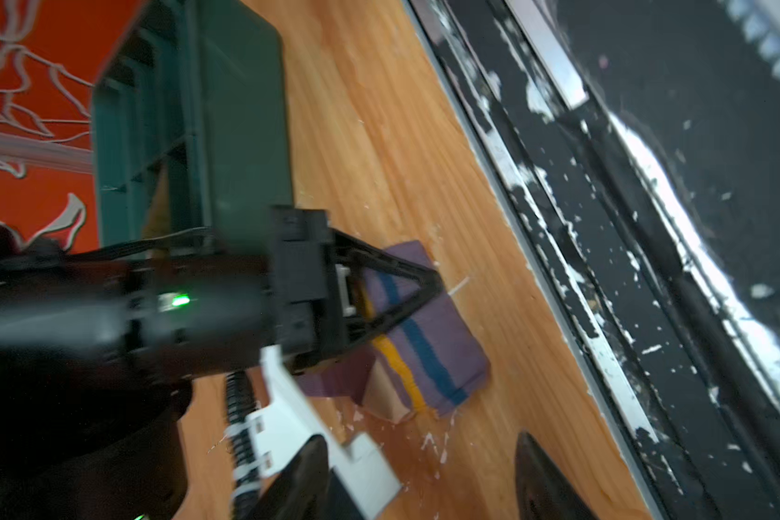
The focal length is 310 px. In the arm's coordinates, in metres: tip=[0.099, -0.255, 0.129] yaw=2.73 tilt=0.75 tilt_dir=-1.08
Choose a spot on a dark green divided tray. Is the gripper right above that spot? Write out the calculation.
Dark green divided tray: at (202, 76)
Where the gripper would land: (528, 355)
Error right in the image: about -0.219 m
Error up in the image: about 0.184 m
Image right, in the arm's axes = (cos(yaw), sin(yaw)) = (cos(2.73), sin(2.73)) = (-0.916, 0.400)
Image up, in the arm's axes = (-sin(yaw), cos(yaw)) = (-0.400, -0.916)
Move = error right * image right + error up * image up = -0.219 * (-0.916, 0.400) + 0.184 * (-0.400, -0.916) = (0.127, -0.256) m
New position = tip + move = (0.099, -0.255) + (0.127, -0.256) = (0.226, -0.511) m
Length of the move = sqrt(0.127^2 + (-0.256)^2) = 0.286 m
Lined up (within 0.02 m)? 0.286 >= 0.02, so no
